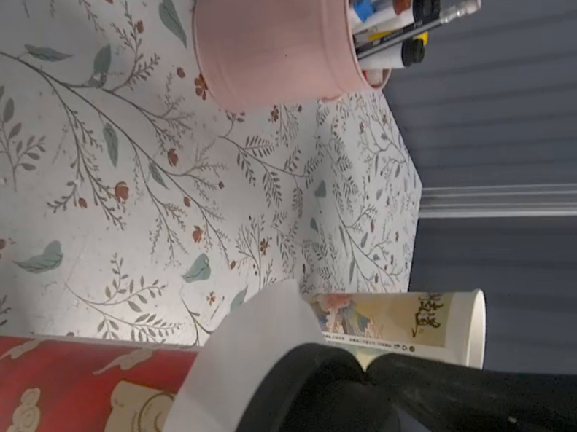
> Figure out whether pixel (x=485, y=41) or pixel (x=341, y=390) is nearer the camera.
Should be pixel (x=341, y=390).
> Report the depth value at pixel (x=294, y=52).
Looks like 334 millimetres.
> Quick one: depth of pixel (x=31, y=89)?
Roughly 246 millimetres.
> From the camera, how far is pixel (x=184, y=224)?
I'd say 348 millimetres.
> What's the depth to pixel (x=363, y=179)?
Depth: 663 millimetres.
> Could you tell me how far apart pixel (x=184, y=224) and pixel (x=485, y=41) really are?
approx 451 millimetres
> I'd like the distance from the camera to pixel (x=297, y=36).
Estimated at 328 millimetres.
